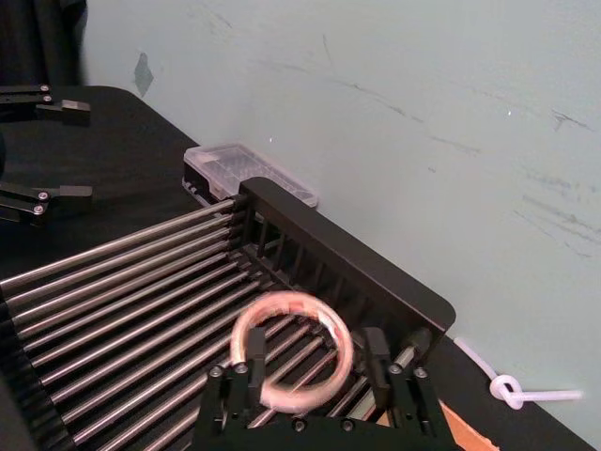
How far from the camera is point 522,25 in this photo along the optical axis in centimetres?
24.7

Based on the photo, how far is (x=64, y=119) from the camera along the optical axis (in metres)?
0.274

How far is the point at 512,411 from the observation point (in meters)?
0.309

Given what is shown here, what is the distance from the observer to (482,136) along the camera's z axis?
286 mm

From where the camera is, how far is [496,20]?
0.257 metres

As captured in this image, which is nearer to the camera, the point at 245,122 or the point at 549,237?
the point at 549,237

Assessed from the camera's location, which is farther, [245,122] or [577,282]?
[245,122]

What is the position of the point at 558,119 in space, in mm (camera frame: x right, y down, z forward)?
(173, -76, 248)

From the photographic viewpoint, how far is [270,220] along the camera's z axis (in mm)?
332

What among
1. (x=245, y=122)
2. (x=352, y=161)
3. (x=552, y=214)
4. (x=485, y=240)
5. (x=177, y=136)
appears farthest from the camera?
(x=177, y=136)

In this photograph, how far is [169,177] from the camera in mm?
491

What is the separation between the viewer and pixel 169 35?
22.03 inches

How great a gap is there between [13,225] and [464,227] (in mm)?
428

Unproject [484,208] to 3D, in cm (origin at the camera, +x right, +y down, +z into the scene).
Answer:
(14.9, -1.9, 30.2)

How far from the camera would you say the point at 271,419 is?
0.249 meters

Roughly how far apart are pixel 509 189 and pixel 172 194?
0.366 meters

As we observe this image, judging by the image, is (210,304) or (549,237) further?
(210,304)

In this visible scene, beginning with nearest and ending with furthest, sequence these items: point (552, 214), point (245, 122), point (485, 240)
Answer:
point (552, 214) < point (485, 240) < point (245, 122)

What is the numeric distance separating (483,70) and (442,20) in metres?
0.051

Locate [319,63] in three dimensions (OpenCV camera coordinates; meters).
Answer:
(0.017, -0.172, 0.377)

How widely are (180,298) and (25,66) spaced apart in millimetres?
739

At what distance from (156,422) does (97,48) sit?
31.34 inches

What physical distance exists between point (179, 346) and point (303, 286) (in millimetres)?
120
